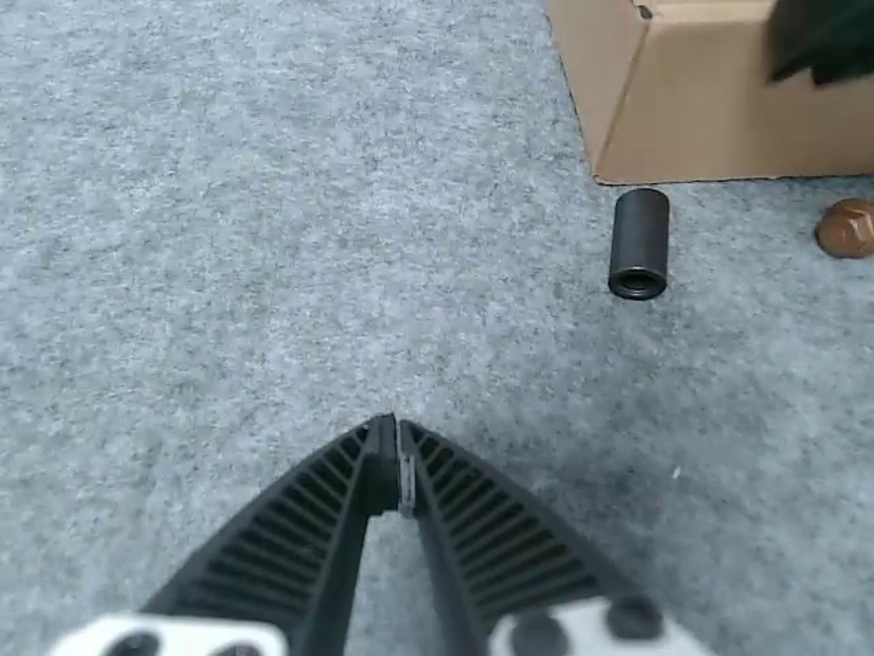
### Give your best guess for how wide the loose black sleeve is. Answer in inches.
0.7 in.

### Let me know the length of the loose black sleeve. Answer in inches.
1.5 in.

